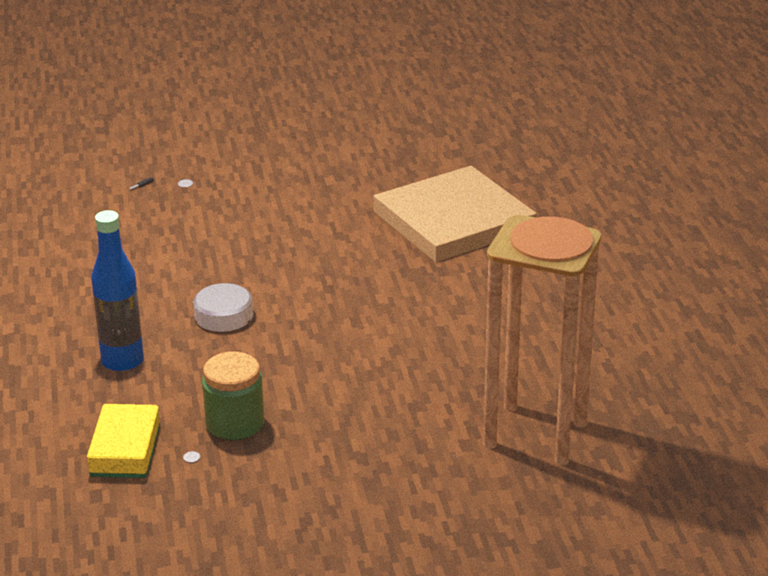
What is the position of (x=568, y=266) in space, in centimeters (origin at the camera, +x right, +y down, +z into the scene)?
(22.1, -2.6, 204.2)

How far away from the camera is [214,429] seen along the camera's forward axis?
2.237m

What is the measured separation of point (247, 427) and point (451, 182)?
2.292ft

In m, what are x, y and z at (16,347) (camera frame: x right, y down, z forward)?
(-0.523, 0.085, 2.428)

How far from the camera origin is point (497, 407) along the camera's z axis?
2194 millimetres

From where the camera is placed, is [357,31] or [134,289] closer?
[134,289]

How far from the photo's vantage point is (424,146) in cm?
293.1

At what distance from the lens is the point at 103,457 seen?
216.3cm

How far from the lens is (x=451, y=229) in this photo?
263.7 centimetres

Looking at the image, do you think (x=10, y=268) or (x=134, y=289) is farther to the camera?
(x=10, y=268)

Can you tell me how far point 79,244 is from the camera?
8.751 feet

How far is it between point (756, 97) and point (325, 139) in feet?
2.585

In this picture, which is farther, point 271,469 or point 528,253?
point 271,469

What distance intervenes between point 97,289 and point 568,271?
2.192ft

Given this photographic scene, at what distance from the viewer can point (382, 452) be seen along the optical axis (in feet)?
7.278

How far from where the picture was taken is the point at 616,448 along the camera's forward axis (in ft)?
7.286

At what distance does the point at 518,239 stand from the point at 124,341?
1.973ft
